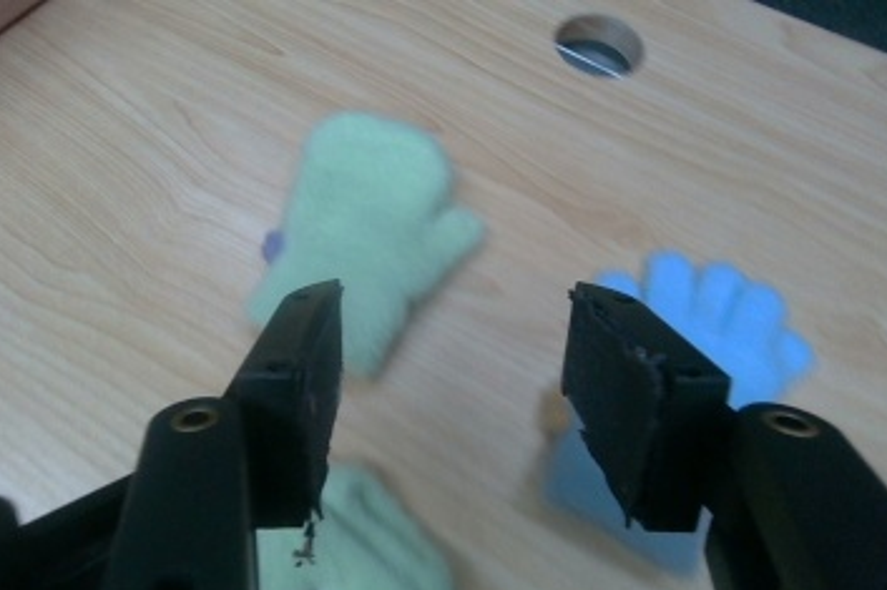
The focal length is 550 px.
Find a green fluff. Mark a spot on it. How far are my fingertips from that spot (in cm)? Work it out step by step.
Where the fingertips would meet: pixel (444, 332), depth ≈ 11.2 cm
Green fluff: pixel (378, 229), depth ≈ 22.5 cm
Forward = object depth − fingertip depth = 22.5 − 11.2 = 11.3 cm
Right of the fingertips ≈ -1.8 cm
Down from the fingertips ≈ -3.6 cm
Total distance = √(forward² + right² + down²) = √(11.3² + (-1.8)² + (-3.6)²) = 12.0 cm
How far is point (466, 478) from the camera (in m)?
0.205
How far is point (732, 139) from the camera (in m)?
0.277
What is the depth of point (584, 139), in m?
0.274
